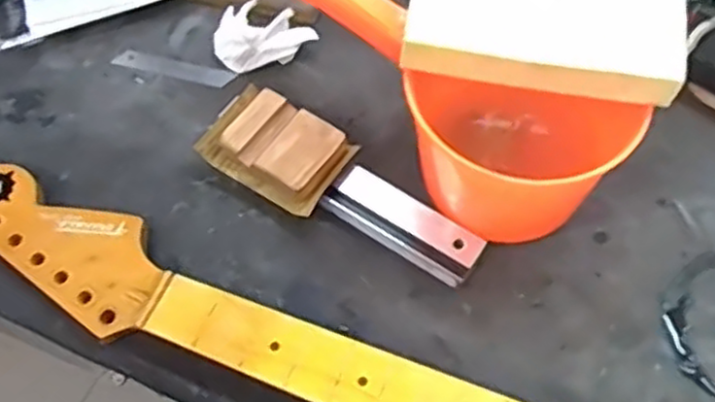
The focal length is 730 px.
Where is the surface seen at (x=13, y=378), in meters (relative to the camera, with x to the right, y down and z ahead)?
(-0.589, 0.303, 1.314)

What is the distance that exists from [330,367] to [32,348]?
1013mm

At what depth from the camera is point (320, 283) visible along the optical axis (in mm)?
535

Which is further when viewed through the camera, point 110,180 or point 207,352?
point 110,180

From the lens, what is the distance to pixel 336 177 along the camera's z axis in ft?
1.790

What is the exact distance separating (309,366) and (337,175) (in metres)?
0.143

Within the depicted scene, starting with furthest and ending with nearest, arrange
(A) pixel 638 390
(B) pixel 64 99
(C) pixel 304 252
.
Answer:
(B) pixel 64 99, (C) pixel 304 252, (A) pixel 638 390

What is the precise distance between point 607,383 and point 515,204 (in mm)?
137

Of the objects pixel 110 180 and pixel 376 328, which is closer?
pixel 376 328

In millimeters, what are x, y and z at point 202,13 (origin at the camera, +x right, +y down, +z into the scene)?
(-137, -167, 649)

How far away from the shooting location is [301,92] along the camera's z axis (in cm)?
61.3

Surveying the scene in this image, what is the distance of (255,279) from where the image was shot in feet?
1.768

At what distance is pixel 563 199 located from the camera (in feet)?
1.678

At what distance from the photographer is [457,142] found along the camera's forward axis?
552 mm

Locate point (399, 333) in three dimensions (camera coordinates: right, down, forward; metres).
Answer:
(0.031, 0.094, 0.523)

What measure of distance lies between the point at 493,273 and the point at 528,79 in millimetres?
157

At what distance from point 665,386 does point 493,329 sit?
0.122 meters

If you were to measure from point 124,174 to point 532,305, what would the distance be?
328mm

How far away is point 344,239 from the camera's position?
0.548m

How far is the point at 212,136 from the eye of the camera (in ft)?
1.834

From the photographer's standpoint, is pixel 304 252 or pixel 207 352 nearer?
pixel 207 352

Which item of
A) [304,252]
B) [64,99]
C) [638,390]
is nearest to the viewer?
[638,390]

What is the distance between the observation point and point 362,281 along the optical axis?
1.748 ft
